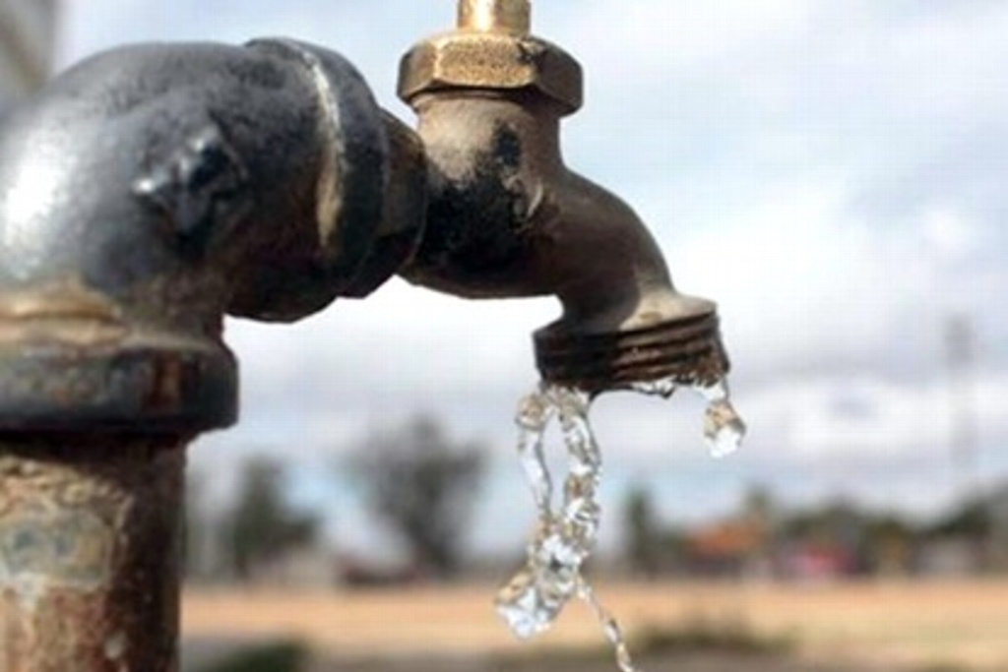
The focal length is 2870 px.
The brass nut at (492, 68) lies at roughly 41.8 centimetres from the camera.
Measured along its longest side, the brass nut at (492, 68) is about 2.6 centimetres.
